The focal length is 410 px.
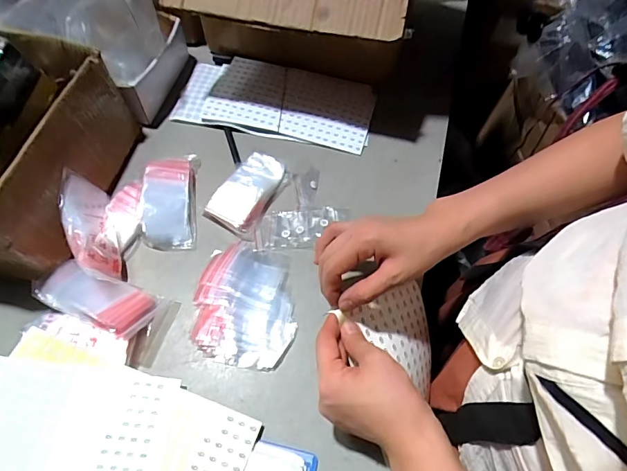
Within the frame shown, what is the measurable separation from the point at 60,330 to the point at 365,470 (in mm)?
331

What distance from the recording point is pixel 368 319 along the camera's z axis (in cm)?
42.4

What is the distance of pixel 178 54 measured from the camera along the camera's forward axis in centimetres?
62.3

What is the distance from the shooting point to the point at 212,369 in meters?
0.419

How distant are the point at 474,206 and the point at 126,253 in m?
0.387

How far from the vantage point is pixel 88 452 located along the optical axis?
36.7cm

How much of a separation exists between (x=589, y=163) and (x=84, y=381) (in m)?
0.518

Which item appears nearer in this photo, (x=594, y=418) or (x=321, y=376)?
(x=594, y=418)

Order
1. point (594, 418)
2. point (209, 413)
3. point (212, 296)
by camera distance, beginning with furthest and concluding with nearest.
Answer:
point (212, 296)
point (209, 413)
point (594, 418)

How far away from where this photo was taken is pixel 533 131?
720 millimetres

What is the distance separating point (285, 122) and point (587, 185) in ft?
1.217

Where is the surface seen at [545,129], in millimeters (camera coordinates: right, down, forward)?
(406, -184, 714)

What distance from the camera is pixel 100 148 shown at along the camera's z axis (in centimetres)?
49.7

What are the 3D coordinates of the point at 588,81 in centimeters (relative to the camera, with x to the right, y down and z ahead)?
(42.5, -23.8, 63.2)

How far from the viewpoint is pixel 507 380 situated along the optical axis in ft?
1.062

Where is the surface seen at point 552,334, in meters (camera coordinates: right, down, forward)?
(0.147, 0.061, 0.251)

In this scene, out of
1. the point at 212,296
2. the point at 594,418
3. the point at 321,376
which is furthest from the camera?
the point at 212,296

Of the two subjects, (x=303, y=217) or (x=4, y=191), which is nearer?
(x=4, y=191)

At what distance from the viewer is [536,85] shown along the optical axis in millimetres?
707

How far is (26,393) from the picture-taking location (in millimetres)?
364

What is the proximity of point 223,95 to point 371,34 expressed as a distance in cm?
22.3

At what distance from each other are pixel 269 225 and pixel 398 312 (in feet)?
0.616

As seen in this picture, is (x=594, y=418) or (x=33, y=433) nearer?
(x=594, y=418)
